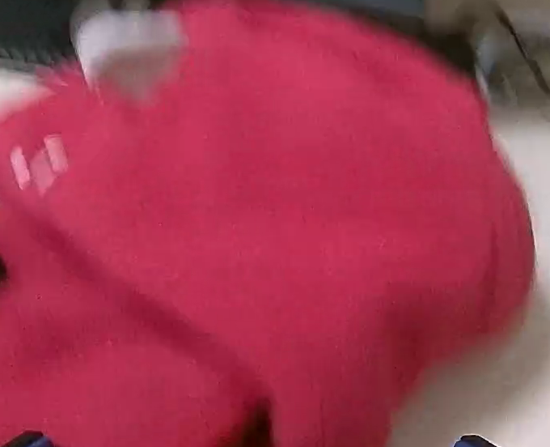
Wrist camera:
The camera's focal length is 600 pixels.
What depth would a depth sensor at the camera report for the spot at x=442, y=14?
Approx. 572 millimeters
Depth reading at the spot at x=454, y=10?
Approx. 562 millimeters
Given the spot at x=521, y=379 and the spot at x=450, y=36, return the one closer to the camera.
The spot at x=521, y=379
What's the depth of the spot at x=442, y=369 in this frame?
Approx. 230 millimeters
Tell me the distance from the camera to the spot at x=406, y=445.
Approx. 198 millimeters
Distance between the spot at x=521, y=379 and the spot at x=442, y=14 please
Approx. 448 millimeters
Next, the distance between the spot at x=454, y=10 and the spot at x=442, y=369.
Approx. 444 millimeters
